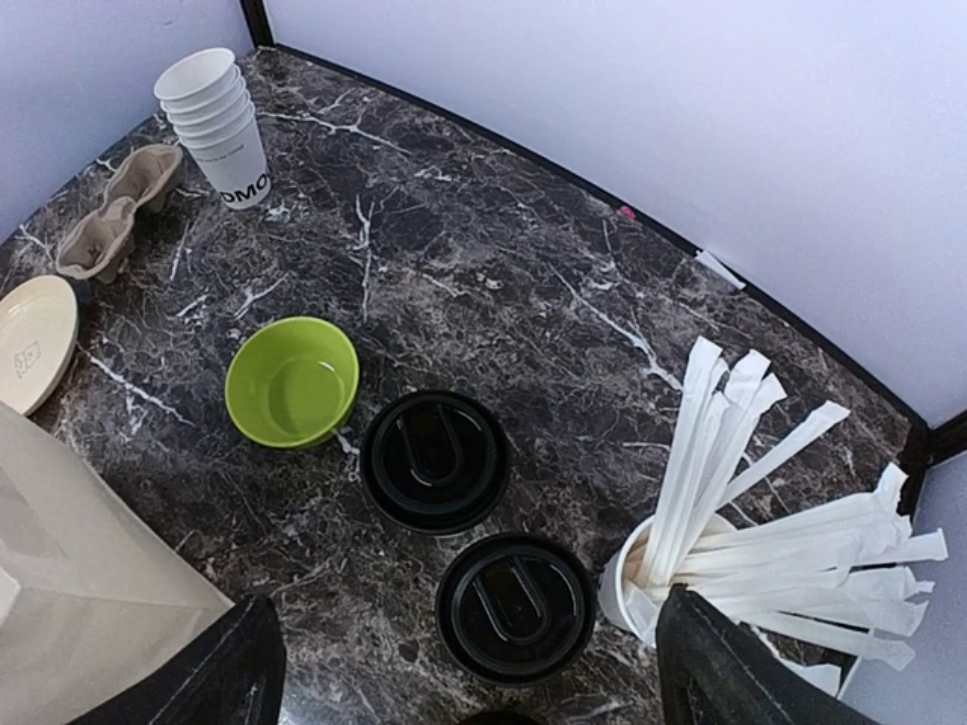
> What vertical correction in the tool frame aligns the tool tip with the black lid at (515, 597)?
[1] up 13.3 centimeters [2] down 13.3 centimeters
2
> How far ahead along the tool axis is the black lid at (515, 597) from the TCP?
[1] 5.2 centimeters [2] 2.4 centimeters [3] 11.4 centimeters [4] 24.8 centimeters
3
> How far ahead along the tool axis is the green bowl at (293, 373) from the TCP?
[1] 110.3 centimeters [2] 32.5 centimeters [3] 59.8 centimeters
2
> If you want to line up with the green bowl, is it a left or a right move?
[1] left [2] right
1
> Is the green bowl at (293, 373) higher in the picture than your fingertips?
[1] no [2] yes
2
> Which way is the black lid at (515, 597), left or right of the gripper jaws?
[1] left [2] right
2
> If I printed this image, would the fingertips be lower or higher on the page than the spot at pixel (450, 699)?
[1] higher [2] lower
1
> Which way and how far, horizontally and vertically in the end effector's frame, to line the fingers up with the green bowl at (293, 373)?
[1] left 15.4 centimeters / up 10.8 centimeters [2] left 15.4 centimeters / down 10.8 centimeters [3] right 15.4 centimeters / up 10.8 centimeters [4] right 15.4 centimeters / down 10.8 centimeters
2
